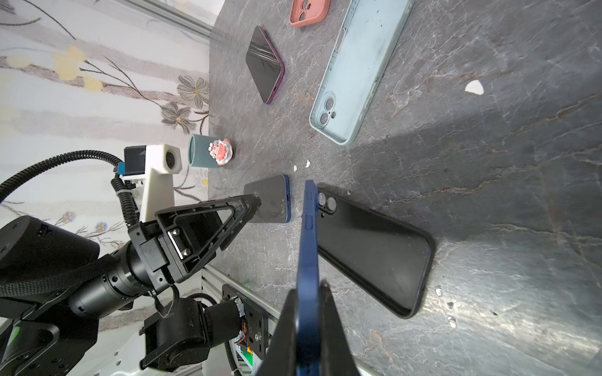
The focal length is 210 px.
Prompt: Do you see a dark blue phone anywhere? Answer in JSON.
Response: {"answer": true}

